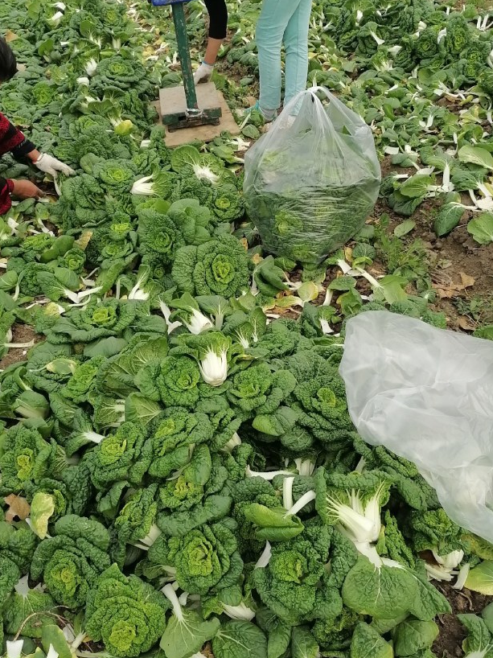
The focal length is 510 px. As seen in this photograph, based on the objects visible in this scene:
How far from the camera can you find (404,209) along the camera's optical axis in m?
4.10

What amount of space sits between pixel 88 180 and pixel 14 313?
1.23m

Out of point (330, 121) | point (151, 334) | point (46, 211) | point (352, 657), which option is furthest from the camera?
point (46, 211)

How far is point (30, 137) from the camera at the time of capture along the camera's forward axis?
4882mm

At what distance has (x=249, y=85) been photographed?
19.8 feet

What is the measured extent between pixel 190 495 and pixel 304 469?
0.57 metres

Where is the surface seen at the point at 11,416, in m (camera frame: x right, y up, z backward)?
(-1.29, -0.48, -2.75)

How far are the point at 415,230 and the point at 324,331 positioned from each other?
1.43 metres

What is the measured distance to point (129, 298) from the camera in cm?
327

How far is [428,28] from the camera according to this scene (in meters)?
5.77

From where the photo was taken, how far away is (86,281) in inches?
144

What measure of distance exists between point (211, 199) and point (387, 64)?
324cm

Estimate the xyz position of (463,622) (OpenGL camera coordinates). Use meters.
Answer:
(0.85, -1.16, -2.09)

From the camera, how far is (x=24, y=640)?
2.07 metres

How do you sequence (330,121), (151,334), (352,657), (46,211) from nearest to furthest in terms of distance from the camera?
(352,657) < (151,334) < (330,121) < (46,211)

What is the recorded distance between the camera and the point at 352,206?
355 centimetres

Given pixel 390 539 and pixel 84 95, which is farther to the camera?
pixel 84 95

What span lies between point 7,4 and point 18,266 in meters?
6.99

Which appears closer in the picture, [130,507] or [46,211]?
[130,507]

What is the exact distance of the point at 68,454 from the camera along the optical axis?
8.12 ft

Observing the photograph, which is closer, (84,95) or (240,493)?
(240,493)

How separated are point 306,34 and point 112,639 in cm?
478

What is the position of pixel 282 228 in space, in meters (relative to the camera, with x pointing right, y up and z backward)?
(0.24, 0.69, -3.51)
